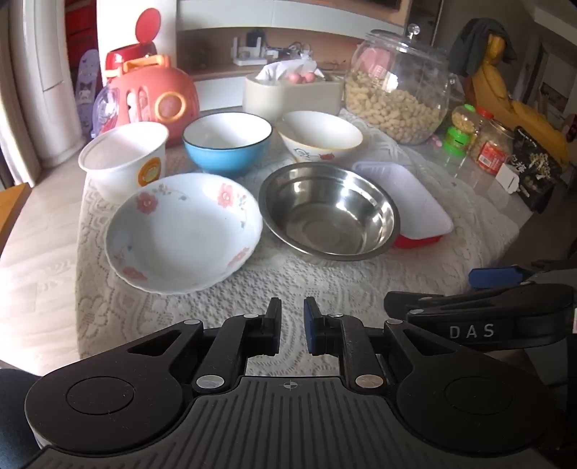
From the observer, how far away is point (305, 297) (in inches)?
11.35

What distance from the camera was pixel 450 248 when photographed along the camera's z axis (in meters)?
0.36

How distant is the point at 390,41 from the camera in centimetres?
45.8

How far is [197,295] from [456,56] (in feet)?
5.91

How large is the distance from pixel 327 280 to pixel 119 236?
0.832 ft

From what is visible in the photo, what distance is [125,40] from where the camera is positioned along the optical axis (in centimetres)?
90.2

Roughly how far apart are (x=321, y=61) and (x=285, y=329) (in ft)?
7.24

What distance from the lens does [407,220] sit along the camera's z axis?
0.40 m

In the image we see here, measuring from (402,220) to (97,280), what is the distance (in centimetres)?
43.4

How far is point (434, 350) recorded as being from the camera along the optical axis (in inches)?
2.91

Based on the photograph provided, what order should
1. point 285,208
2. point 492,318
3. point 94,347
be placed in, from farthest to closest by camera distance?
point 285,208 → point 94,347 → point 492,318

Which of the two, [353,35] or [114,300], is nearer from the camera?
[114,300]

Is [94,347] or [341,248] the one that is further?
[341,248]

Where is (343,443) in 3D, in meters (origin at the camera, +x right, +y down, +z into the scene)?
(0.010, 0.039, 0.040)

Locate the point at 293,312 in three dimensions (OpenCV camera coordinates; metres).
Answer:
(0.004, 0.078, 0.274)

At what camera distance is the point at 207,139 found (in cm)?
41.8

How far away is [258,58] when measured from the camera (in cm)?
161.3

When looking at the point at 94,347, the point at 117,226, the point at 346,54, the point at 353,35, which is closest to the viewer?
the point at 94,347

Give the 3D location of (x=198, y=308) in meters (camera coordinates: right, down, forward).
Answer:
(-0.095, 0.073, 0.264)

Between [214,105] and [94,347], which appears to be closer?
[94,347]

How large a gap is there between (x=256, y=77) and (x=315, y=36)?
172.5 centimetres

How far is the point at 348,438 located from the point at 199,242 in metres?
0.30

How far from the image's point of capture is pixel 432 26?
163.6 cm
